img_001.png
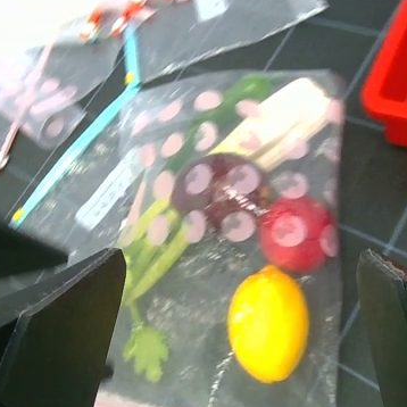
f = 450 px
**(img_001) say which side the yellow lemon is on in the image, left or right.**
Right

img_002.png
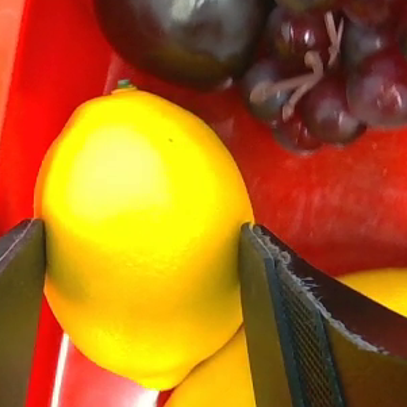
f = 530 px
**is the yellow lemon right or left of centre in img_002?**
Left

